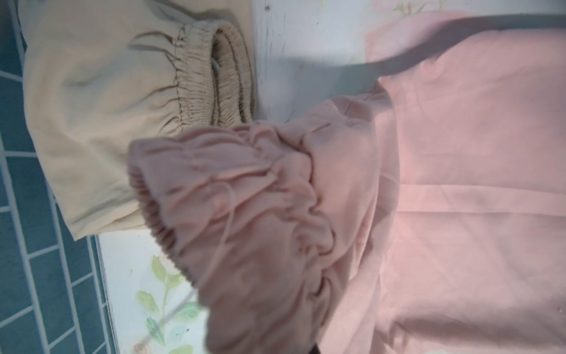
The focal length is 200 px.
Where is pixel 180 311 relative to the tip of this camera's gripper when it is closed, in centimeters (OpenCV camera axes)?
(-14.3, 11.8, 20.4)

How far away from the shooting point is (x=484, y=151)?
0.214 m

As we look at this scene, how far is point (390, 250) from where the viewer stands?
22.6 cm

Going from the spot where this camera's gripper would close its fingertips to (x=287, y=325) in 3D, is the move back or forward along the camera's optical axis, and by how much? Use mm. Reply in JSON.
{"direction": "back", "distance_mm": 19}

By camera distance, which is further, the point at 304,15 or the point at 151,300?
the point at 151,300

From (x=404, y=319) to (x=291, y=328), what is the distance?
0.768 ft

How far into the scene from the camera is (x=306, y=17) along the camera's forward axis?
22.7 cm

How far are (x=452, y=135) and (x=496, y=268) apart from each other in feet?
0.488

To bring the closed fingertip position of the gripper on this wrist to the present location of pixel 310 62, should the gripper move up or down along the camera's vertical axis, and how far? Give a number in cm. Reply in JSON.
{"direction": "up", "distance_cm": 19.1}

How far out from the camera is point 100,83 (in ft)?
0.678

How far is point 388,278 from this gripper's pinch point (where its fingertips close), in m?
0.194

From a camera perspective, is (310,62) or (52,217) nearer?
(310,62)

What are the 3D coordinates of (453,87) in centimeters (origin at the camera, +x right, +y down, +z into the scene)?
(18.9, -10.3, 21.2)

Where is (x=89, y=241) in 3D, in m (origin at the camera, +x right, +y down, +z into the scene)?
(-0.298, 0.074, 0.315)

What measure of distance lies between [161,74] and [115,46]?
0.053 metres

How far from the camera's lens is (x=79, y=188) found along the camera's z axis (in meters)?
0.238

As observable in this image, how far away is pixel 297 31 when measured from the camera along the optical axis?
0.754 feet

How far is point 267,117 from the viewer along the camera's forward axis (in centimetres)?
24.7

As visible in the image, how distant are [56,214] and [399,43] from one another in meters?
0.499

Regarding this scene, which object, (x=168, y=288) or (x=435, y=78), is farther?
(x=168, y=288)

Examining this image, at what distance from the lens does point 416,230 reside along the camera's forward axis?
22.6cm

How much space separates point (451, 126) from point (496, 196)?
3.42 inches

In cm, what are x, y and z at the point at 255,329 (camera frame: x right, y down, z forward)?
(-0.8, 5.3, 8.1)

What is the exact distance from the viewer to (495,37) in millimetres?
199

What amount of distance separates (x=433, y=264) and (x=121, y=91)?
386 millimetres
